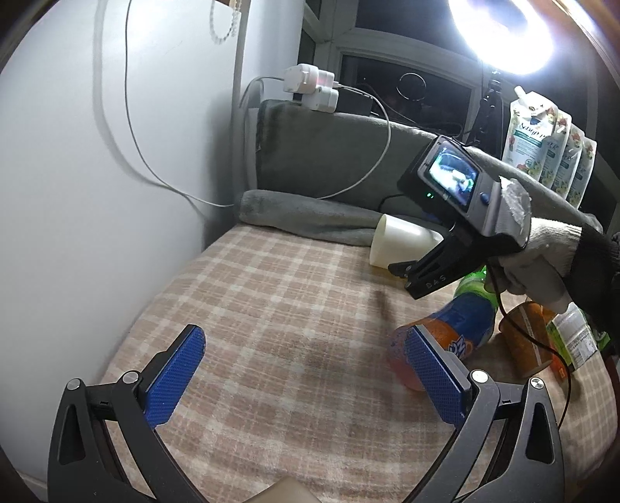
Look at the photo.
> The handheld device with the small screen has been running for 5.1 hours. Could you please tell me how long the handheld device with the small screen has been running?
5.1 hours
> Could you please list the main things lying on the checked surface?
A white cup, a bottle, a brown container and a small carton
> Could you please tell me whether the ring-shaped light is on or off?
On
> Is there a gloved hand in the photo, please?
Yes, on the right
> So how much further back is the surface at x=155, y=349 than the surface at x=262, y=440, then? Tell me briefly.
That's about 47 mm.
